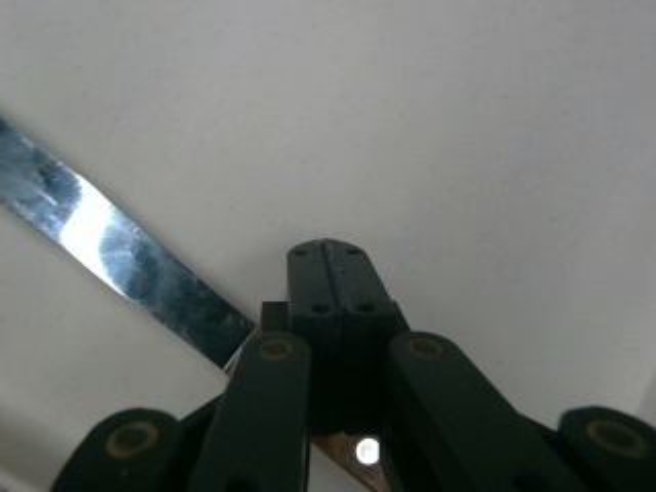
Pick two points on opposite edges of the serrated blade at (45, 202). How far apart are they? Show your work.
True span ≈ 1.6 cm
Endpoints: (31, 222), (71, 170)
Apparent span = √((71 − 31)² + (222 − 170)²) = 66 px
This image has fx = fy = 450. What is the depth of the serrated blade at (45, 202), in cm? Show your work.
Depth = focal length × true span / apparent span = 450 × 1.6 / 66 = 10.9 cm
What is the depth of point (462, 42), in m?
0.126
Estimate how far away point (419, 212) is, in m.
0.121
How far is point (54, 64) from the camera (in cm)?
11.0
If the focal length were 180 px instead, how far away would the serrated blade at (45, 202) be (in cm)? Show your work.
Depth = focal length × true span / apparent span = 180 × 1.6 / 66 = 4.4 cm
